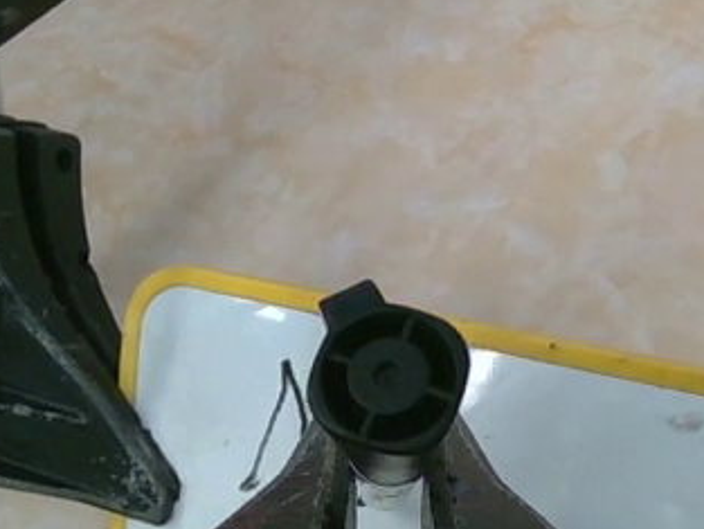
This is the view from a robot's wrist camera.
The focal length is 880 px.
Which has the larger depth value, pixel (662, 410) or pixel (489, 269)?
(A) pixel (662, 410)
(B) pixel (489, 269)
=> (B) pixel (489, 269)
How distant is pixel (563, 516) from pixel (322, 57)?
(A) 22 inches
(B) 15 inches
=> (B) 15 inches
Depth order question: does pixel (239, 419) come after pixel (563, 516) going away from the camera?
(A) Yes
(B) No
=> (A) Yes
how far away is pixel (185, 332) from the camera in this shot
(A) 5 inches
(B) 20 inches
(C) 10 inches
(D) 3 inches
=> (C) 10 inches
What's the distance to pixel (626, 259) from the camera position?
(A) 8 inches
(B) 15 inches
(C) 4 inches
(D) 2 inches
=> (B) 15 inches
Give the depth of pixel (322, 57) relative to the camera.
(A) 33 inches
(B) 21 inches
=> (B) 21 inches
